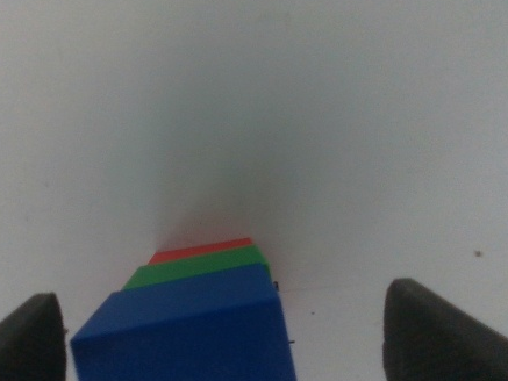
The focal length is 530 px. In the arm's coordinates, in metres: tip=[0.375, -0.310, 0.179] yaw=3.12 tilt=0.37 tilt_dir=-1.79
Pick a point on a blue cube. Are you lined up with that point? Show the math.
Blue cube: pixel (184, 343)
Going straight down, the gripper lands at: (202, 256)
Error right in the image ≈ -0.011 m
Error up in the image ≈ -0.015 m
Image right, in the arm's axes = (cos(yaw), sin(yaw)) = (cos(3.12), sin(3.12)) = (-1.000, 0.022)
Image up, in the arm's axes = (-sin(yaw), cos(yaw)) = (-0.022, -1.000)
Move = error right × image right + error up × image up = -0.011 × (-1.000, 0.022) + (-0.015) × (-0.022, -1.000) = (0.011, 0.015) m
Goal = tip + move = (0.375, -0.310) + (0.011, 0.015) = (0.386, -0.295) m
Length of the move = √(0.011² + 0.015²) = 0.019 m
Lined up (within 0.02 m)? 0.019 < 0.02, so yes
